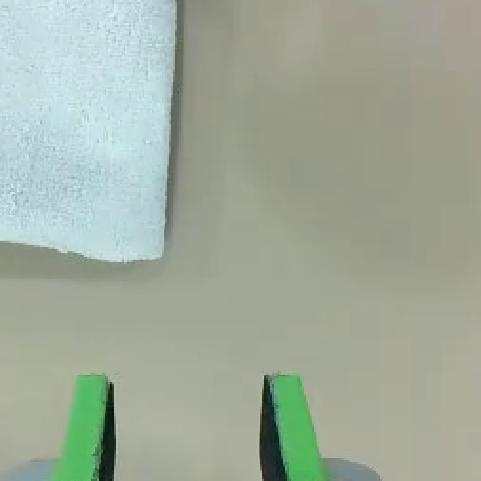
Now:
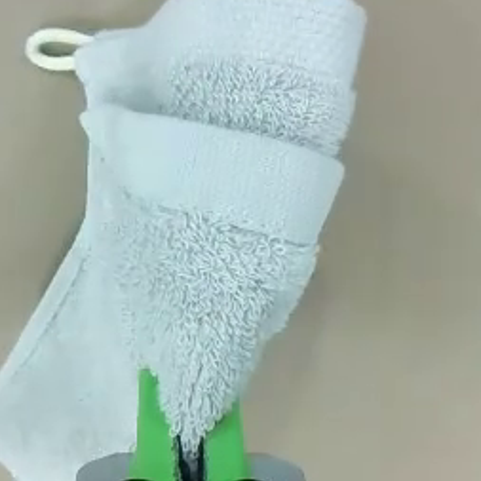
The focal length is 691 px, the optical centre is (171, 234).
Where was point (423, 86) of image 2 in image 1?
out of view
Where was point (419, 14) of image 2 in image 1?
out of view
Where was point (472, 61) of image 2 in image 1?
out of view
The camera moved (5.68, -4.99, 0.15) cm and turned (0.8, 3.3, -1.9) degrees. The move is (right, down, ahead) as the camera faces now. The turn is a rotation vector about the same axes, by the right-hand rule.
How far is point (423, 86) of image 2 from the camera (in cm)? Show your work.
Same point in image 1: out of view, so can't triangulate
Depth by eye: about 29.3 cm
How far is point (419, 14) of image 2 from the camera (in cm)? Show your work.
Same point in image 1: out of view, so can't triangulate
Depth by eye: about 28.4 cm
